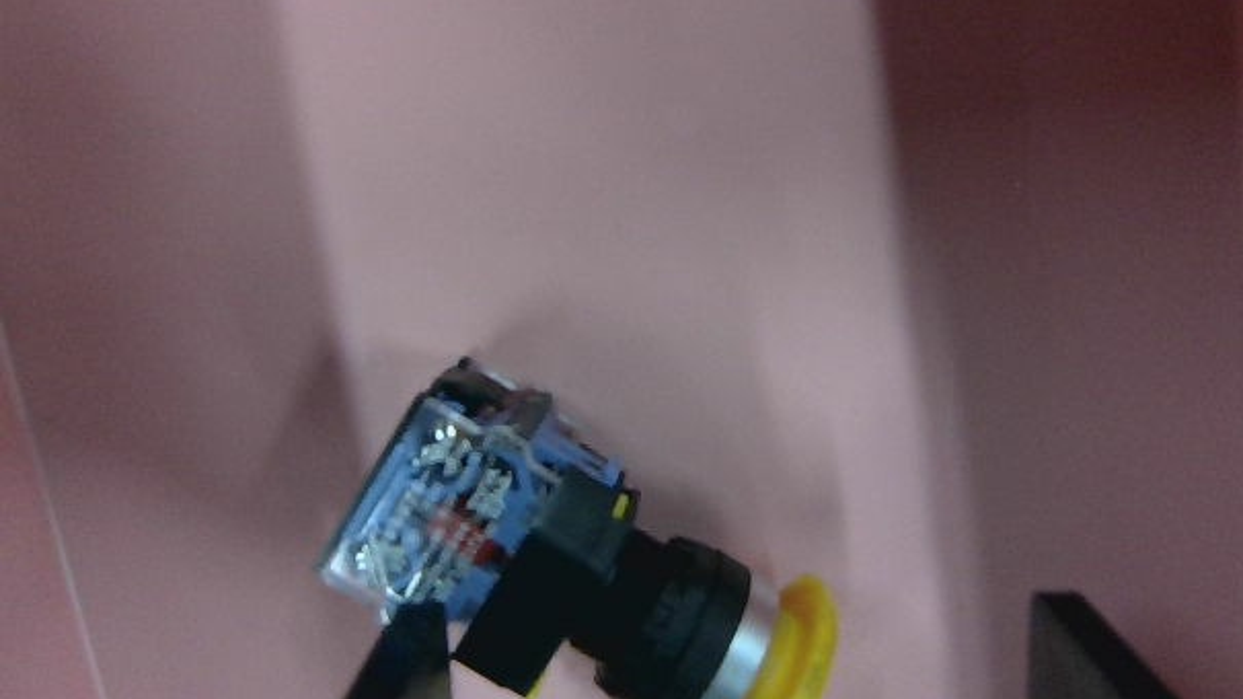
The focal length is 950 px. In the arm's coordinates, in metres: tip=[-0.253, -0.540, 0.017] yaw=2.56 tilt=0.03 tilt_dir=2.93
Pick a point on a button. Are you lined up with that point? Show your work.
Button: pixel (584, 572)
Going straight down, the gripper lands at: (732, 619)
Gap right in the image ≈ -0.023 m
Gap up in the image ≈ 0.016 m
Image right, in the arm's axes = (cos(yaw), sin(yaw)) = (cos(2.56), sin(2.56)) = (-0.836, 0.549)
Image up, in the arm's axes = (-sin(yaw), cos(yaw)) = (-0.549, -0.836)
Move = gap right × image right + gap up × image up = -0.023 × (-0.836, 0.549) + 0.016 × (-0.549, -0.836) = (0.010, -0.026) m
New position = tip + move = (-0.253, -0.540) + (0.010, -0.026) = (-0.243, -0.566) m
Length of the move = √(0.010² + (-0.026)²) = 0.028 m
Lined up (within 0.02 m)? 0.028 ≥ 0.02, so no
